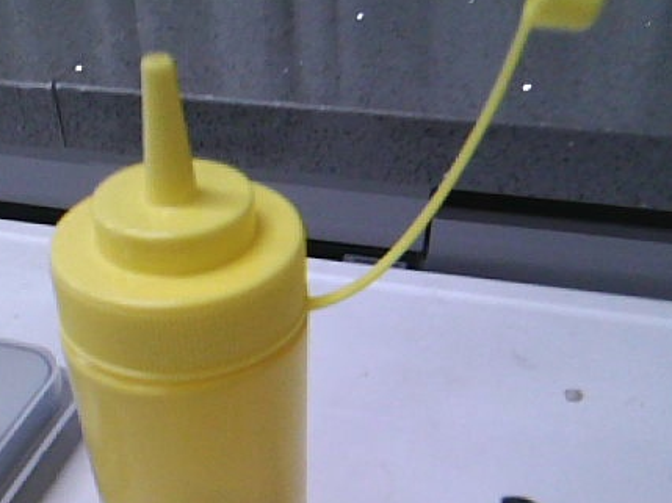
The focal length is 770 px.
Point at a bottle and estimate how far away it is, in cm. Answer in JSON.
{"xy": [180, 268], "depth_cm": 16.8}
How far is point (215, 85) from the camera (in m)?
0.443
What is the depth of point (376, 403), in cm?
37.5
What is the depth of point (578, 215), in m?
0.439
